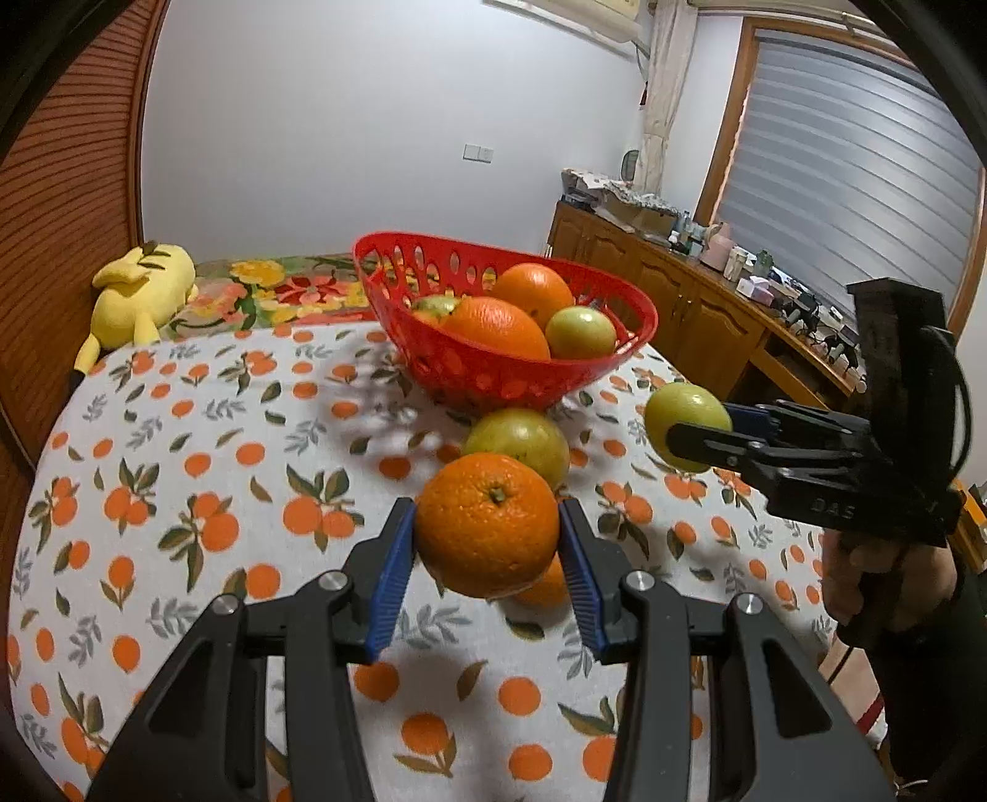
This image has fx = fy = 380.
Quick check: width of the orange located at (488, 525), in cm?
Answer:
Around 4.1 cm across.
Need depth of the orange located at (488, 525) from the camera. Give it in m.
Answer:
Looks like 0.098 m.
